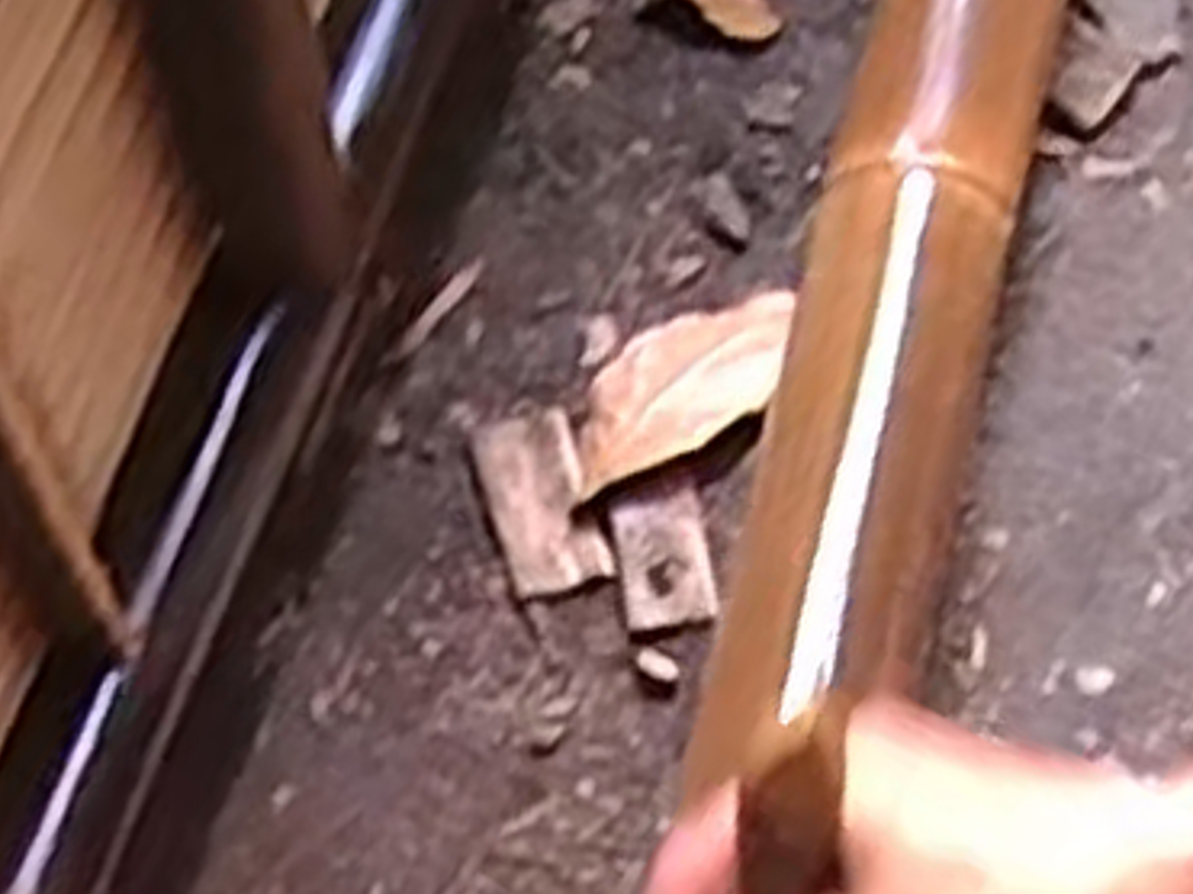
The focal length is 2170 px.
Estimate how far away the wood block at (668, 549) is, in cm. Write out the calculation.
Opposite edges: (646, 481), (677, 633)
Real span ≈ 5.6 cm
Apparent span = √((677 - 646)² + (633 - 481)²) = 155 px
Distance = focal length · real span / apparent span = 2170 · 5.6 / 155 = 78.4 cm
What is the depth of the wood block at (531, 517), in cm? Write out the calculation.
Opposite edges: (508, 414), (565, 599)
Real span ≈ 7.1 cm
Apparent span = √((565 - 508)² + (599 - 414)²) = 194 px
Distance = focal length · real span / apparent span = 2170 · 7.1 / 194 = 79.4 cm
